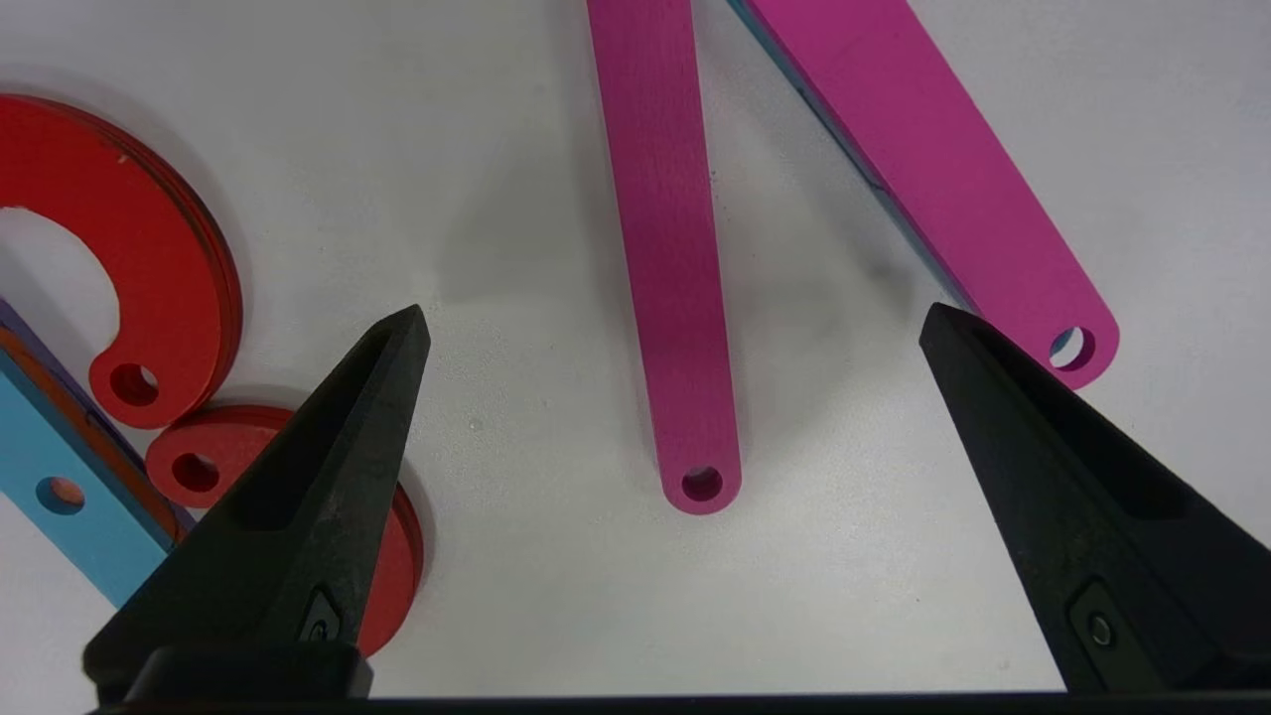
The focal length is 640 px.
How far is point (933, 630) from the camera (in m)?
0.17
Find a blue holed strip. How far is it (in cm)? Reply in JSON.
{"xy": [822, 112], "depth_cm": 12.0}
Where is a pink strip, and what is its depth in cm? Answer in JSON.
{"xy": [690, 291], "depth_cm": 12.8}
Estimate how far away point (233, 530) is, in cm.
7.3
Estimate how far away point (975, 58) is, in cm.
12.0
